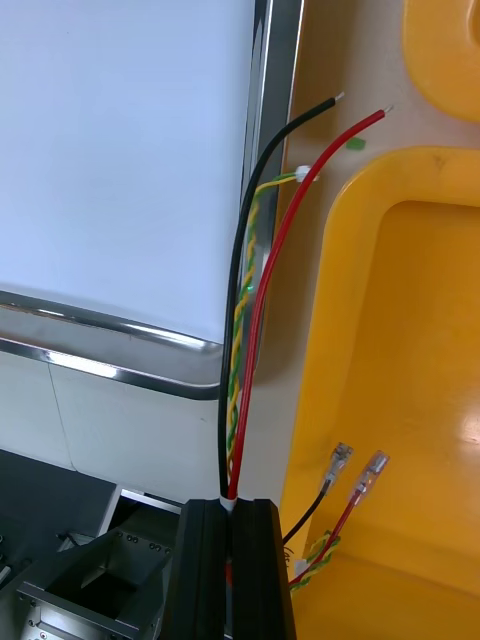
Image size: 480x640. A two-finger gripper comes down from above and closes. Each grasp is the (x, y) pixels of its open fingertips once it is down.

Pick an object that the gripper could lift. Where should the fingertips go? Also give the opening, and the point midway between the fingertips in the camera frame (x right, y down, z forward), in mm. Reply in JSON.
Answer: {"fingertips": [[311, 489], [382, 520]], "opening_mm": 50, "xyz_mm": [75, 121, 256]}

